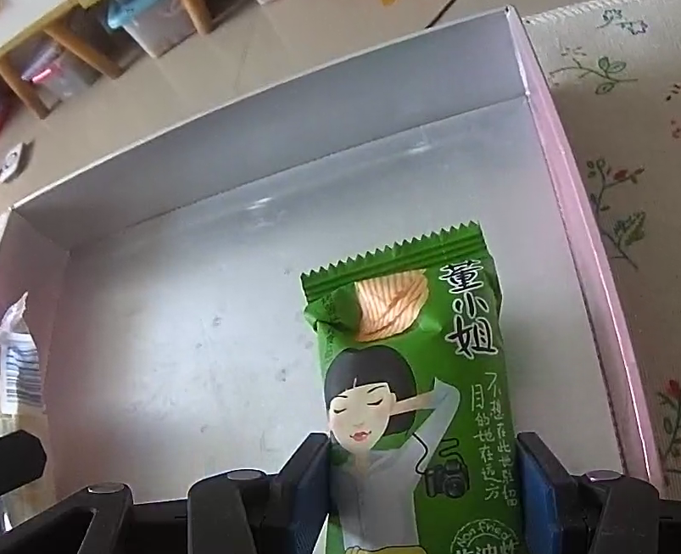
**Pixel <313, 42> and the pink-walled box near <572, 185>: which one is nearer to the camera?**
pink-walled box near <572, 185>

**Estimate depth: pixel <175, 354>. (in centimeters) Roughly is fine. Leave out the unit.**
25

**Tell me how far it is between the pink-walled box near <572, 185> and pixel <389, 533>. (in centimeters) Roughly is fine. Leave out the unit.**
10

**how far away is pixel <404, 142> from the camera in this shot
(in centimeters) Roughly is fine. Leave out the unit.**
25

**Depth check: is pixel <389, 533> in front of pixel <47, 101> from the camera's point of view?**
Yes

